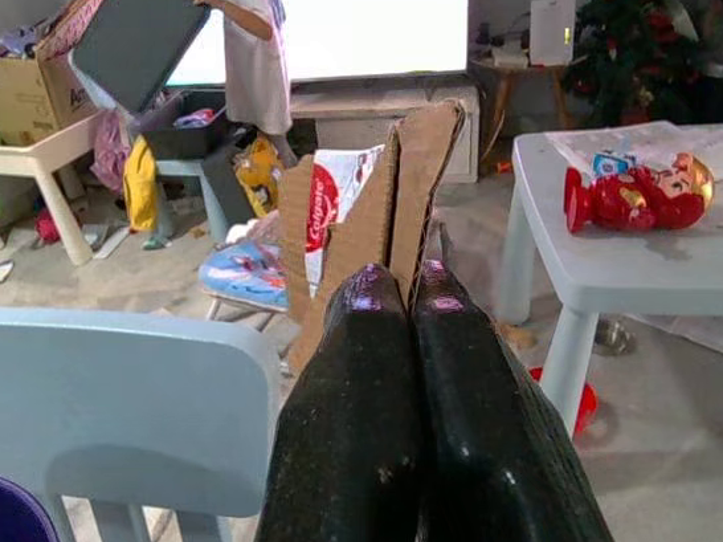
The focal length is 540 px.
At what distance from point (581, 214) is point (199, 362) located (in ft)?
1.823

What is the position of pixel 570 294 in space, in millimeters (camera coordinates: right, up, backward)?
(270, -31, -699)

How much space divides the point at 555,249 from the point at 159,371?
548 mm

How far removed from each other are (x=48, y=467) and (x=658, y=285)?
0.684 m

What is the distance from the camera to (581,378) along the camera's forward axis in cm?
78.4

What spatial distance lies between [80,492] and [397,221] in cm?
49.9

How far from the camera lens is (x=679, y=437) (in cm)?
99.4

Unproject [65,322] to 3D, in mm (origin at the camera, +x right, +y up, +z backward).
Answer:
(-227, -39, -408)

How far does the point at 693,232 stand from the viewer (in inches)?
28.89

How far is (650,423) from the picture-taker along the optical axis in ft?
3.356

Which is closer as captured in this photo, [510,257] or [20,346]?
[20,346]

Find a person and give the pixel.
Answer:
(250, 43)

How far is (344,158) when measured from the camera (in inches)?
7.12

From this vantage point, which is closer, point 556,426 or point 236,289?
point 556,426

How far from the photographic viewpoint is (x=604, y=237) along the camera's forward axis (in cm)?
74.6

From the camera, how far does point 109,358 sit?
0.407 meters

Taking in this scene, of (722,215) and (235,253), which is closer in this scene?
(722,215)

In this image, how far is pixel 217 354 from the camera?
1.266 feet
